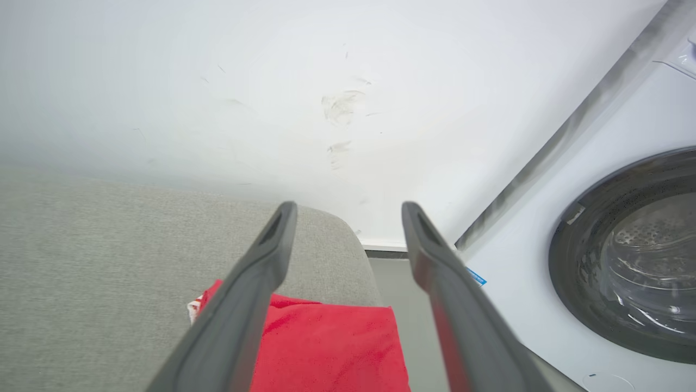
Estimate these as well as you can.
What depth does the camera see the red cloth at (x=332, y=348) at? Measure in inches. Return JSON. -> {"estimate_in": 9.3}
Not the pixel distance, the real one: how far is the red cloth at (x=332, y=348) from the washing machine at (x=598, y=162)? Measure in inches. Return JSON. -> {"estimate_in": 25.9}
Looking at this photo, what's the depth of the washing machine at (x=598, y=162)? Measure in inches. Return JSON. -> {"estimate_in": 21.2}
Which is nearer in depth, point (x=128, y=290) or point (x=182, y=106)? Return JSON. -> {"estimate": "point (x=128, y=290)"}
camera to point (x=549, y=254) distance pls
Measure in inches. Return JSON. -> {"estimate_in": 27.4}
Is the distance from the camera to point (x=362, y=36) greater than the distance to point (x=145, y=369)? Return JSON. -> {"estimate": true}
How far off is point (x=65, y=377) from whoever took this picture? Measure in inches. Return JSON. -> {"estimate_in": 6.9}
